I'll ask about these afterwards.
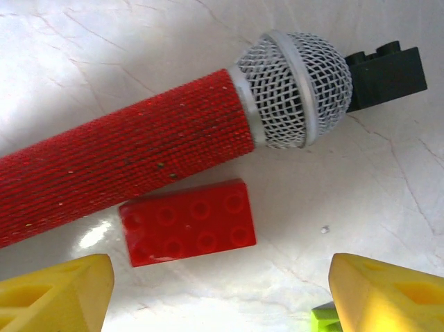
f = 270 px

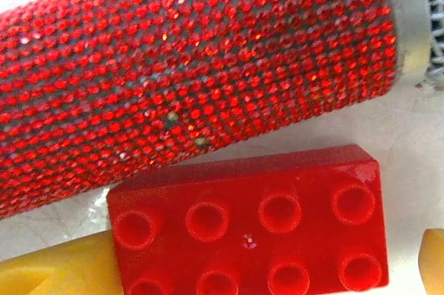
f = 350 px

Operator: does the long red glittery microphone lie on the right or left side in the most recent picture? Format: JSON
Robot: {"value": "right"}
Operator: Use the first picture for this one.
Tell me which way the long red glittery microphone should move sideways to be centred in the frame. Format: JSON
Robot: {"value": "right"}
